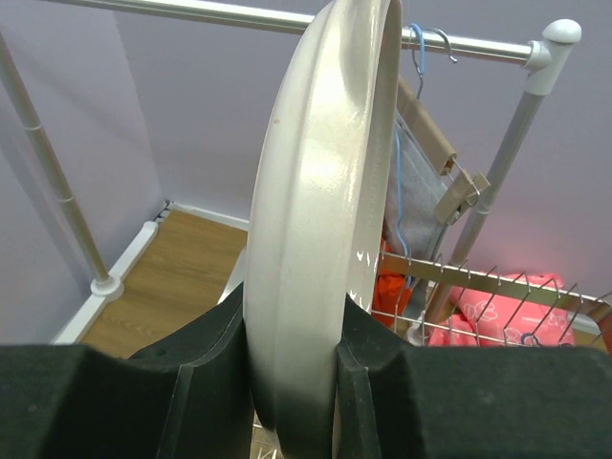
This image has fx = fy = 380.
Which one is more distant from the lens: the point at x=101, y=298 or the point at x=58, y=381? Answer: the point at x=101, y=298
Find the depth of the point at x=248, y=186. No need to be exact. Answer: around 0.87 m
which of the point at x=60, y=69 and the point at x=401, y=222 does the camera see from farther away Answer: the point at x=60, y=69
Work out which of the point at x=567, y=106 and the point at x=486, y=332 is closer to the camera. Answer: the point at x=567, y=106
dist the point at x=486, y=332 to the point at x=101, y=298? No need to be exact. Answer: around 0.75 m
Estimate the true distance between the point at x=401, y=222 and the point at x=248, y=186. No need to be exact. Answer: around 0.50 m
